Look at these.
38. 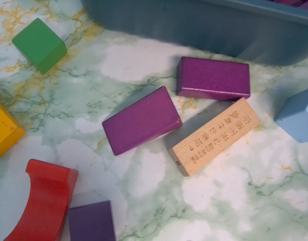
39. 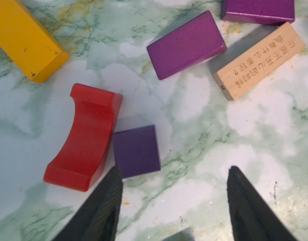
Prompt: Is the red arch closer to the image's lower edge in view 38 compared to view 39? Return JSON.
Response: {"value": "yes"}

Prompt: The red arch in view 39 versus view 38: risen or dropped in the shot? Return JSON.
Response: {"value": "risen"}

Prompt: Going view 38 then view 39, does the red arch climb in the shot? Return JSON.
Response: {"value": "yes"}

